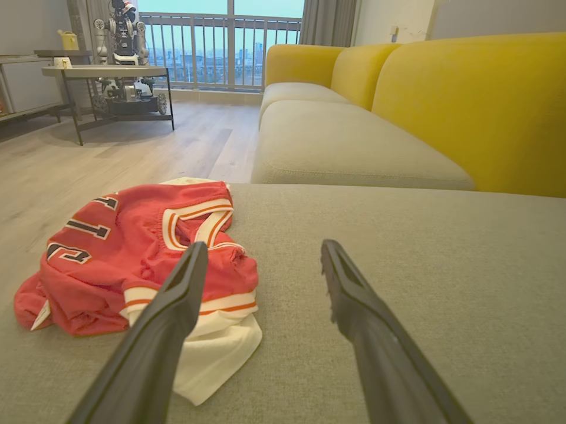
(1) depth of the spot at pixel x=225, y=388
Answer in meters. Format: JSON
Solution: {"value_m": 0.20}
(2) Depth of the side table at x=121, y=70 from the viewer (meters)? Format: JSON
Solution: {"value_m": 1.80}
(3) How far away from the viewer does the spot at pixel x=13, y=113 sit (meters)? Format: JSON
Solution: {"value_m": 1.88}
